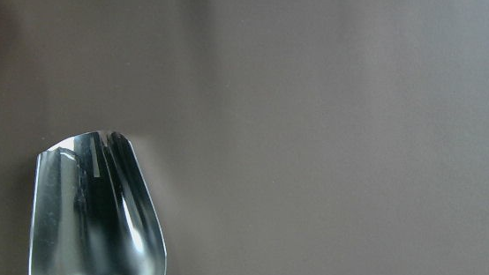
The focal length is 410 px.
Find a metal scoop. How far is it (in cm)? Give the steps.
Pixel: (98, 259)
Edge pixels: (30, 241), (163, 241)
Span in the image = 163 - 30 = 133 px
Real span ≈ 9.4 cm
Distance = focal length × real span / span in the image = 410 × 9.4 / 133 = 29.0 cm
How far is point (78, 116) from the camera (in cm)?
32.2
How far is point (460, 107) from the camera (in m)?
0.334
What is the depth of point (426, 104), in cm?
33.3
